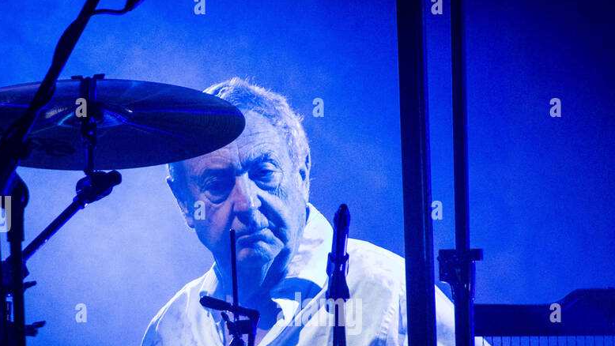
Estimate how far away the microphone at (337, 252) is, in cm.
439.5
